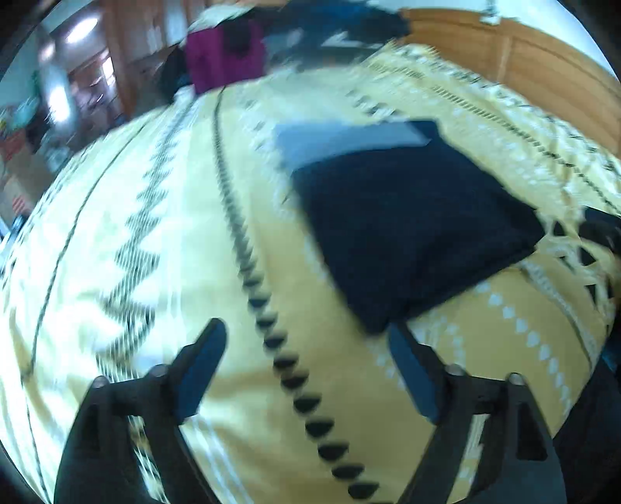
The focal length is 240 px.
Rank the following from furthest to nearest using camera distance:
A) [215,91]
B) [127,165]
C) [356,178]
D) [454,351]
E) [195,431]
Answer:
[215,91], [127,165], [356,178], [454,351], [195,431]

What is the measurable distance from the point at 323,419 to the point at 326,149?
0.286 meters

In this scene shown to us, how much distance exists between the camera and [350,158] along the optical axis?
262 millimetres

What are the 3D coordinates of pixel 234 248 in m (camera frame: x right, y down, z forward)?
(-0.072, -0.010, 0.219)

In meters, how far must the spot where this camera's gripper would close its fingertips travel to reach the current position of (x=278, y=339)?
0.042

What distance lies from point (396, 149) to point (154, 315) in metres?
0.332

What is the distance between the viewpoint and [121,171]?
39.8 centimetres

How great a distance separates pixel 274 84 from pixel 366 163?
85.7 cm

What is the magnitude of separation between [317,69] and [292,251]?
129.3 cm

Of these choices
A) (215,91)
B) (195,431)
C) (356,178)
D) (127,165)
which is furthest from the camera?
(215,91)

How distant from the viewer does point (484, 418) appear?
10.1 cm

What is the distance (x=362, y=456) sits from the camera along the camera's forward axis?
10.3 centimetres

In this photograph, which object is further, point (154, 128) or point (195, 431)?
point (154, 128)

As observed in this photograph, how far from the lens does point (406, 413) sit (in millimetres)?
118

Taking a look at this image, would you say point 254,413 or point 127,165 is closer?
point 254,413

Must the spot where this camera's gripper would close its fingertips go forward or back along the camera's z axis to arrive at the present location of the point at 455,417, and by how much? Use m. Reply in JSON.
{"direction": "back", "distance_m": 0.084}

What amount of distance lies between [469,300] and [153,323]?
0.884 feet

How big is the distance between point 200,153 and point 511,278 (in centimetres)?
51.0

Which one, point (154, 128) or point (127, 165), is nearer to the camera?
point (127, 165)

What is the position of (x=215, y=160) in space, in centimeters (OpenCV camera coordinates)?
(-16.1, -16.8, 35.5)

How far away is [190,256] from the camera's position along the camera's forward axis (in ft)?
0.705

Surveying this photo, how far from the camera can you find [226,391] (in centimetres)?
13.4

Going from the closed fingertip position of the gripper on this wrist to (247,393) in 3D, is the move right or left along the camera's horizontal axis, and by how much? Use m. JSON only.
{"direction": "left", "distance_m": 0.041}

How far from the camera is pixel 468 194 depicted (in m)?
0.233

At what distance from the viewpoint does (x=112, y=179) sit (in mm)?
379

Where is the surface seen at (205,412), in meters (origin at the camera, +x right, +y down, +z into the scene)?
(-0.070, 0.102, 0.124)

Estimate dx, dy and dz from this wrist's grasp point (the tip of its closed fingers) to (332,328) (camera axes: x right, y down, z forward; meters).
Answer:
(0.016, 0.014, 0.032)
